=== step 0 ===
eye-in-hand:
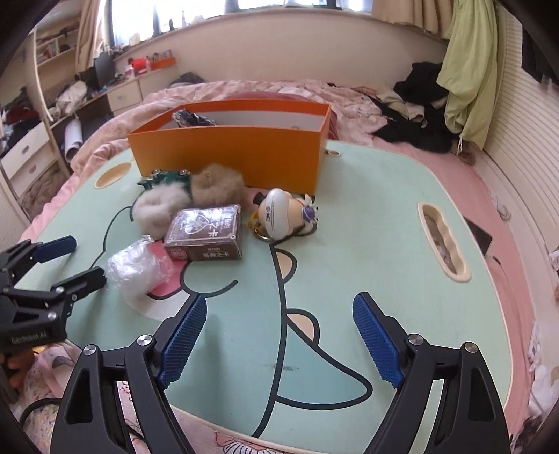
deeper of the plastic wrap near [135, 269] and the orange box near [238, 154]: orange box
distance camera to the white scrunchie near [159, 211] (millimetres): 154
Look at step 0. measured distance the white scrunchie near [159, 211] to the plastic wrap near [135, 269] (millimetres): 55
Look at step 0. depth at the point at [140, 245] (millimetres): 127
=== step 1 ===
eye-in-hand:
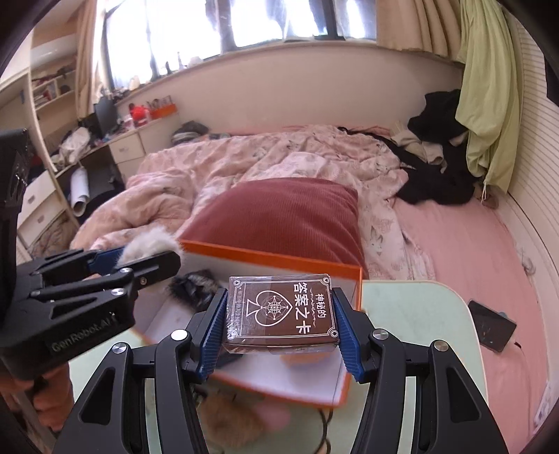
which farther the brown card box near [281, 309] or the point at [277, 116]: point at [277, 116]
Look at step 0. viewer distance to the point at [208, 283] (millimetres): 140
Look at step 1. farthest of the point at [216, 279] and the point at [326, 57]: point at [326, 57]
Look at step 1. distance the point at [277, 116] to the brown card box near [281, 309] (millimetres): 1312
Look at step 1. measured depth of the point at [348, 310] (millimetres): 90
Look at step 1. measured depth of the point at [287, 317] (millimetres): 96
